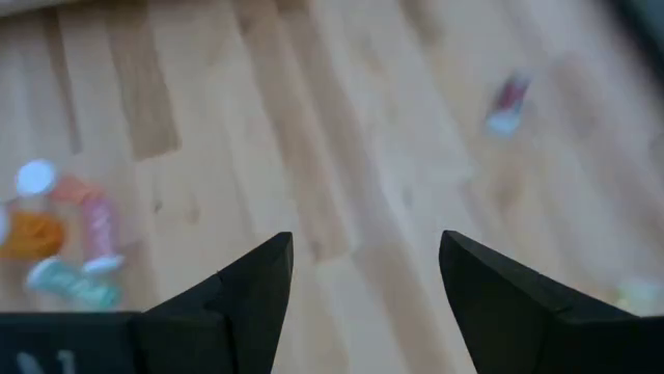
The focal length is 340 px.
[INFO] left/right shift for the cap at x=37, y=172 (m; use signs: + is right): -0.234
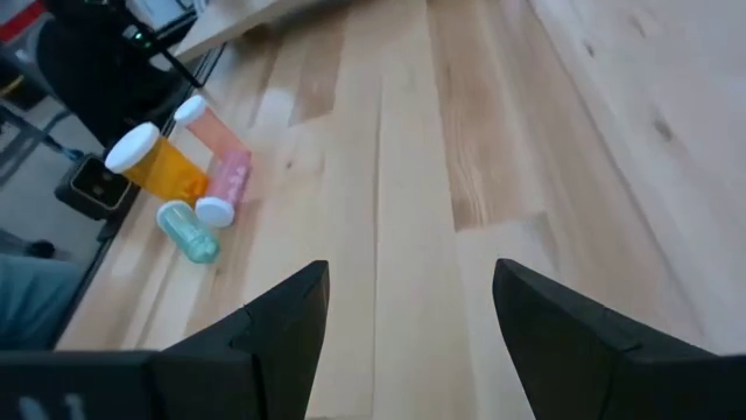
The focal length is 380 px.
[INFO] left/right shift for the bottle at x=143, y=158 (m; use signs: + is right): -0.181
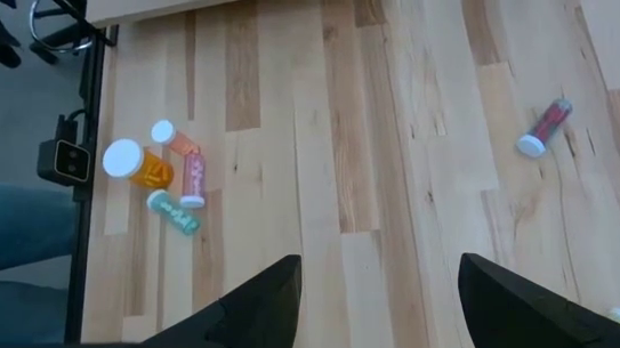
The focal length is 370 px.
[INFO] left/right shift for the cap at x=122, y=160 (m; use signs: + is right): -0.253
